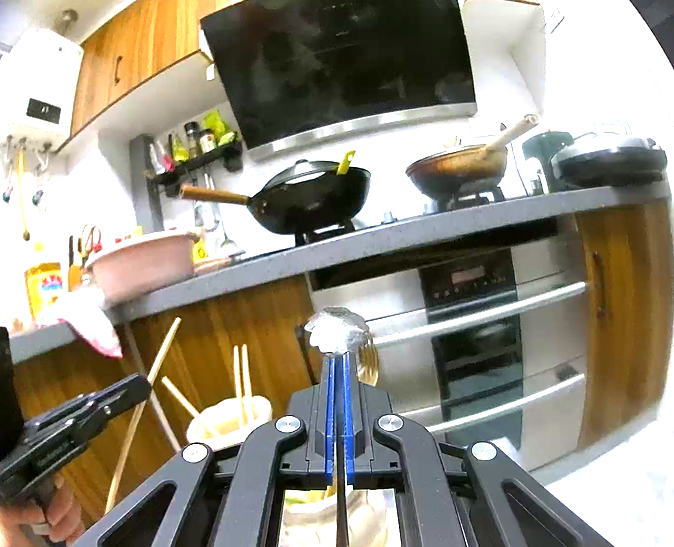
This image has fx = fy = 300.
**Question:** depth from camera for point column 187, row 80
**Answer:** ~835 millimetres

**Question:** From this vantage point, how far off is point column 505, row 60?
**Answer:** ~959 millimetres

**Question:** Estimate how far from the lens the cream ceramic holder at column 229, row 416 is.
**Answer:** ~262 millimetres

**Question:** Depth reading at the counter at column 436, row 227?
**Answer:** ~494 millimetres

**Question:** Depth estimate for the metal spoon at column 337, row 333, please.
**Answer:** ~129 millimetres

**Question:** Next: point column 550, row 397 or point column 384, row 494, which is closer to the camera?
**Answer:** Point column 384, row 494

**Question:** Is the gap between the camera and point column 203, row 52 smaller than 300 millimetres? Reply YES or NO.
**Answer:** NO

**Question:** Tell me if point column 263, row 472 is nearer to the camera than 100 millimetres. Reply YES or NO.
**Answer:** YES

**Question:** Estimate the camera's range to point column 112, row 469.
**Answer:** ~392 millimetres

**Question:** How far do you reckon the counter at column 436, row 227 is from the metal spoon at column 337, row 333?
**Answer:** ~416 millimetres

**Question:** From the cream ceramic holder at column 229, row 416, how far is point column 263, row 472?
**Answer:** ~241 millimetres

